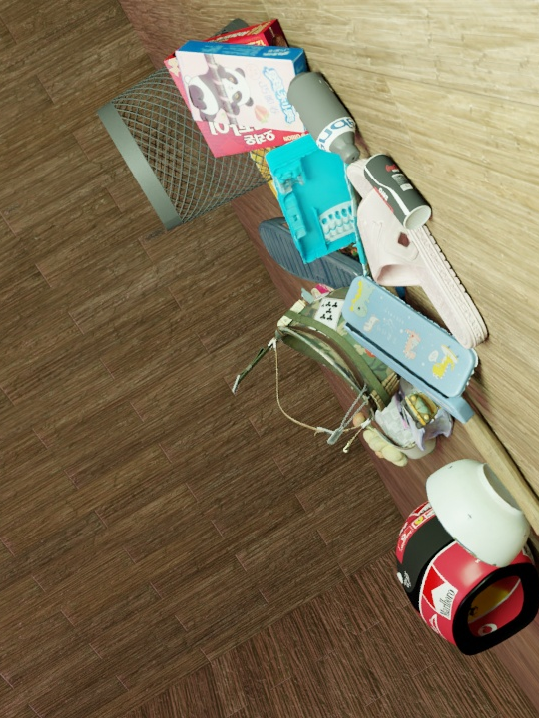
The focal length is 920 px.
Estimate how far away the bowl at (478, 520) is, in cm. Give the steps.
Edges: (442, 466), (512, 561)
Real size: about 15.4 cm
Size in the image = sqrt((512 - 442)^2 + (561 - 466)^2) = 118 px
Distance from the camera = focal length * real size / size in the image = 920 * 15.4 / 118 = 120.1 cm
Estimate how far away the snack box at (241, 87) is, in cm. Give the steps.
Edges: (177, 66), (307, 66)
Real size: about 14.7 cm
Size in the image = 307 - 177 = 130 px
Distance from the camera = focal length * real size / size in the image = 920 * 14.7 / 130 = 104.0 cm
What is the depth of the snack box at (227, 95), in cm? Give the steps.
Edges: (179, 93), (307, 60)
Real size: about 15.7 cm
Size in the image = sqrt((307 - 179)^2 + (93 - 60)^2) = 132 px
Distance from the camera = focal length * real size / size in the image = 920 * 15.7 / 132 = 109.4 cm
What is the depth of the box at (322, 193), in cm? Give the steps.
Edges: (269, 151), (364, 269)
Real size: about 18.4 cm
Size in the image = sqrt((364 - 269)^2 + (269 - 151)^2) = 151 px
Distance from the camera = focal length * real size / size in the image = 920 * 18.4 / 151 = 112.1 cm
